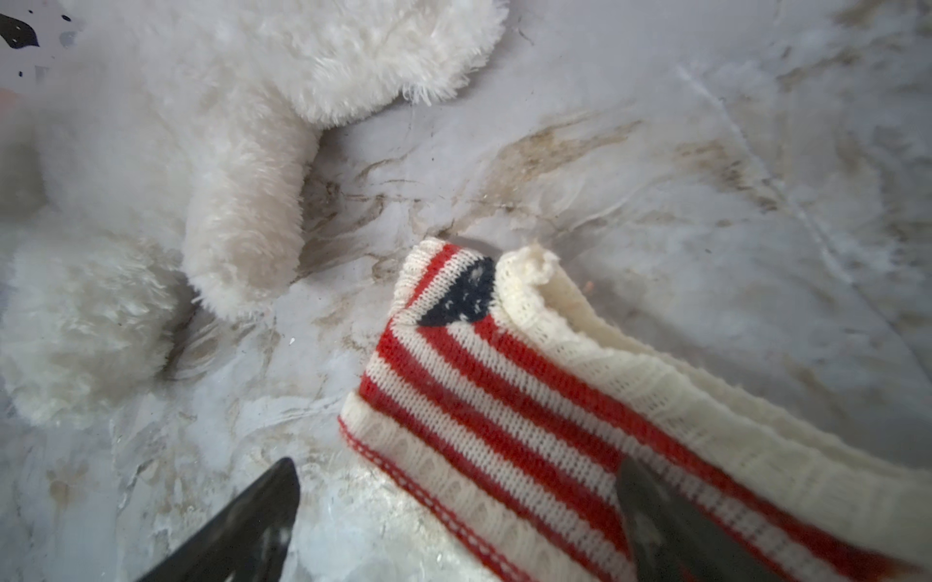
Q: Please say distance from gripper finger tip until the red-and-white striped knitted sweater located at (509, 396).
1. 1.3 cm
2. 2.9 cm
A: 2
